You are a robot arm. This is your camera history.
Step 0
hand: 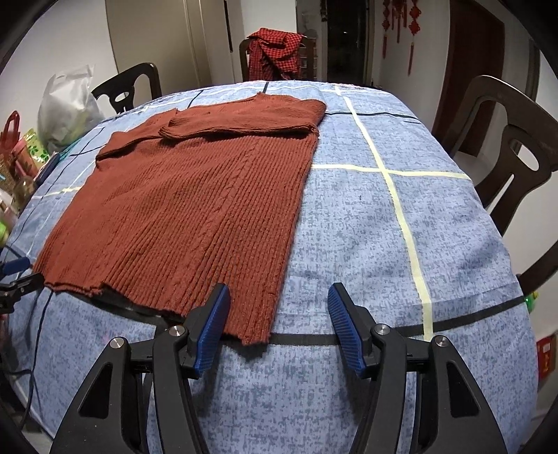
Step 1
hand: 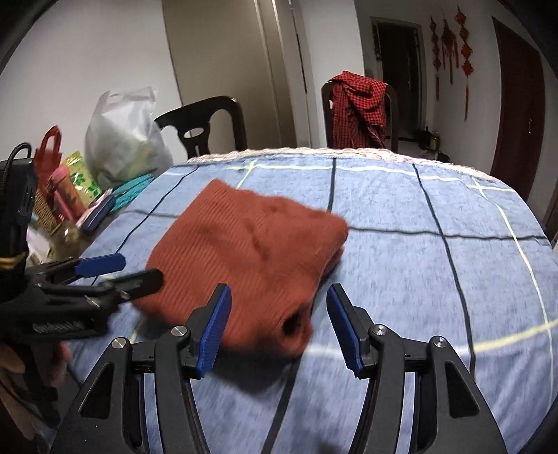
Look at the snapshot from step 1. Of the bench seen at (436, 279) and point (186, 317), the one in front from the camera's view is point (186, 317).
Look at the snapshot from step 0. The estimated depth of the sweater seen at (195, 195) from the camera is seventeen centimetres.
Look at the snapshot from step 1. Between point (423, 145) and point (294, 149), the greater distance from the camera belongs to point (423, 145).
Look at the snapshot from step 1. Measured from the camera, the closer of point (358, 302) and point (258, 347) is point (258, 347).
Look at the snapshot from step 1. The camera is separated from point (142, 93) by fifty-three centimetres.
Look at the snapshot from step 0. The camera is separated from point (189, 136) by twenty-four centimetres.
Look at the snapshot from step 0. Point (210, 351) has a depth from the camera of eight centimetres.
